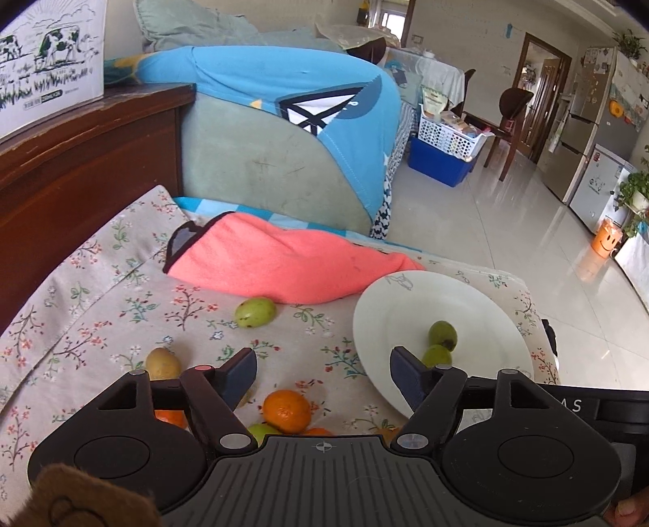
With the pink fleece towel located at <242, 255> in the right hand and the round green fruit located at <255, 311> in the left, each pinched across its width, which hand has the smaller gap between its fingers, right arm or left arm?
Left arm.

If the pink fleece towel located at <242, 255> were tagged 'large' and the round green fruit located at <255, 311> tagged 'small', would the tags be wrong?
No.

